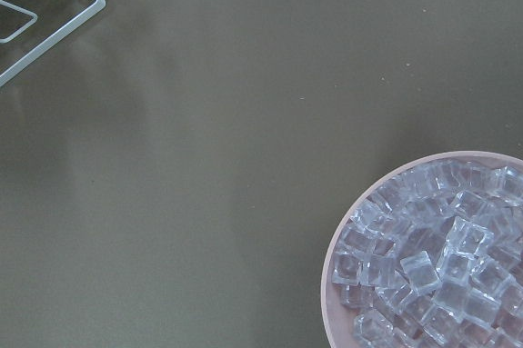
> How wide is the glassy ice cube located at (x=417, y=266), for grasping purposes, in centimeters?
2
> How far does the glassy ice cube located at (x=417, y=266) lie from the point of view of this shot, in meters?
0.32
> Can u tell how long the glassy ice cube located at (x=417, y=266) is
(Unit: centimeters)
3
